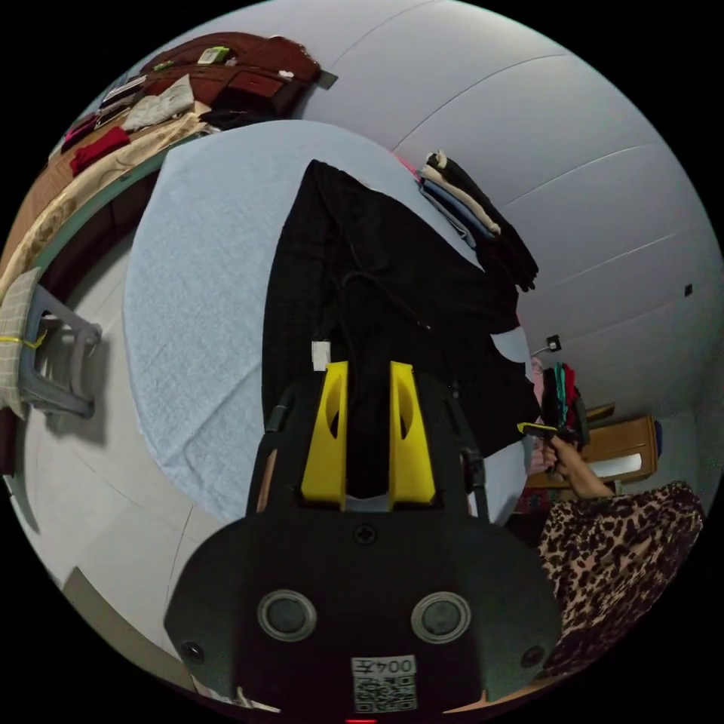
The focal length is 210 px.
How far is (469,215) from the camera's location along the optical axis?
611 mm

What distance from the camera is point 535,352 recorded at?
5.138ft

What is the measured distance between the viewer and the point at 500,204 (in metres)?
0.786

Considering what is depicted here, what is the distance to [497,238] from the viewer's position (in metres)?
0.647

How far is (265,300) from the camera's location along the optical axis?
19.0cm

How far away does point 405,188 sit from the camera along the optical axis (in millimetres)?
519

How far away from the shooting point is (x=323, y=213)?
247 mm

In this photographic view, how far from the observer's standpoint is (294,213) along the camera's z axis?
22.7cm

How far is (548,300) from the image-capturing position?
111.2cm

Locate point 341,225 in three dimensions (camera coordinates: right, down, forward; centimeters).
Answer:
(-3.5, -20.1, 25.4)

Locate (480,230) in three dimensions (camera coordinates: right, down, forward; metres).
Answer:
(0.444, -0.544, 0.653)

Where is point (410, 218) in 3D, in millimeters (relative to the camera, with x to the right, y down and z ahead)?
(94, -322, 378)
